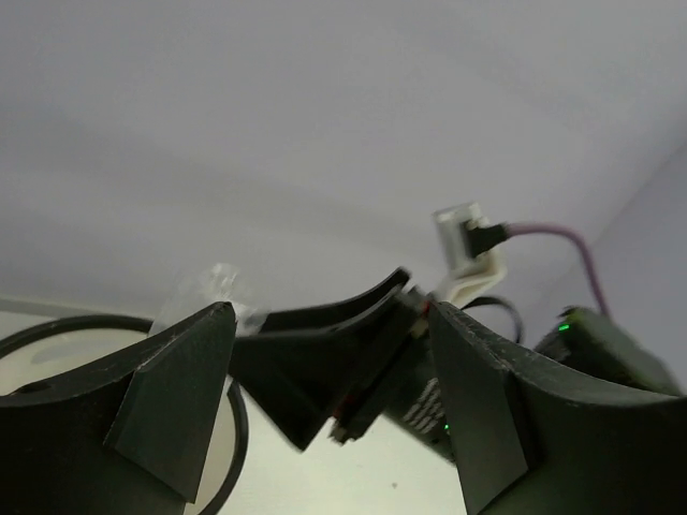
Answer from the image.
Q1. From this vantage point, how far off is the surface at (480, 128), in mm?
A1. It's roughly 674 mm from the lens.

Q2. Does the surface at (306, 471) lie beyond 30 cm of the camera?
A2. yes

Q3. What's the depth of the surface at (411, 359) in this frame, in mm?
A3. 214 mm from the camera.

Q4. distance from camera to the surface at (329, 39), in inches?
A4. Somewhere near 20.7 in.

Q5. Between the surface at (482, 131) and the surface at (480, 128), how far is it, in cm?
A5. Just about 0.8 cm.

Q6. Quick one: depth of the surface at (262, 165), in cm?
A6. Maybe 60.1 cm.

